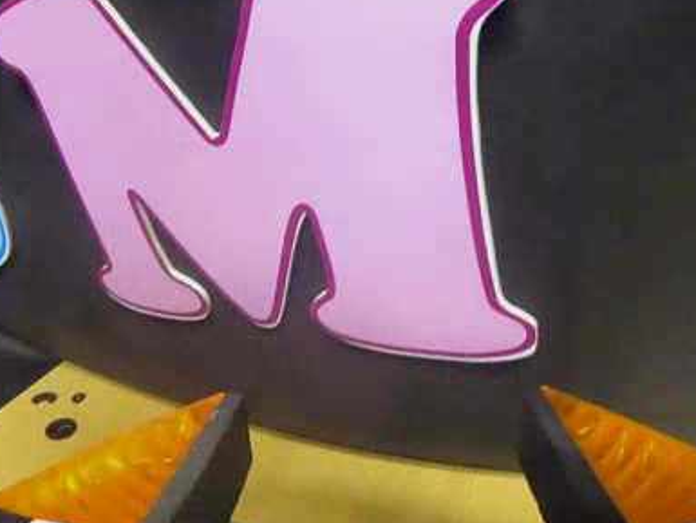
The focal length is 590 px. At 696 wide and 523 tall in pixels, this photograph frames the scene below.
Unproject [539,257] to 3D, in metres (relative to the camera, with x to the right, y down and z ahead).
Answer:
(0.101, 0.000, 0.297)

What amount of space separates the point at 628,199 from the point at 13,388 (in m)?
1.015

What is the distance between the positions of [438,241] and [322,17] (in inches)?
5.79

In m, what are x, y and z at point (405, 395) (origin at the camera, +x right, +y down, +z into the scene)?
(0.044, 0.121, 0.446)

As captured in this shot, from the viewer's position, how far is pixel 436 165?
28.0 cm

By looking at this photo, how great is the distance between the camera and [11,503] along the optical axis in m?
0.090

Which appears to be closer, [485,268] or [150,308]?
[485,268]

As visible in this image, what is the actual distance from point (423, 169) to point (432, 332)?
13.4 cm

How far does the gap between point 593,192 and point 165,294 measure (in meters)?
0.340

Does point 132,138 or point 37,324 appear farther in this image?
point 37,324

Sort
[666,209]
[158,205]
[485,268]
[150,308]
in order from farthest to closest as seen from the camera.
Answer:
[150,308] > [158,205] > [485,268] > [666,209]

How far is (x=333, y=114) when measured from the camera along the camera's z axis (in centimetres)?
28.2

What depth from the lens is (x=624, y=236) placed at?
269 mm

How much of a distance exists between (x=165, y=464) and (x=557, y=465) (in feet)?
0.281

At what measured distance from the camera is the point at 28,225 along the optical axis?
1.590 ft

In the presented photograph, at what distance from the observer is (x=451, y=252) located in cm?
31.6

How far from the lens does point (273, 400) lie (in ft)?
1.769

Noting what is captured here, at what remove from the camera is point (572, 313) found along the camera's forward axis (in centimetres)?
31.9

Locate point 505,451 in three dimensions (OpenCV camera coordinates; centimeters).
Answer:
(13.4, 19.6, 48.0)

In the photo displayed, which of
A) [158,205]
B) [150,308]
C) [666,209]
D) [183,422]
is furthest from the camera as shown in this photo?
[150,308]

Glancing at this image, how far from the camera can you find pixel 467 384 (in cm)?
40.7

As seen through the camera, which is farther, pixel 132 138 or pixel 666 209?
pixel 132 138

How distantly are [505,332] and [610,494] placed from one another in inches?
9.91
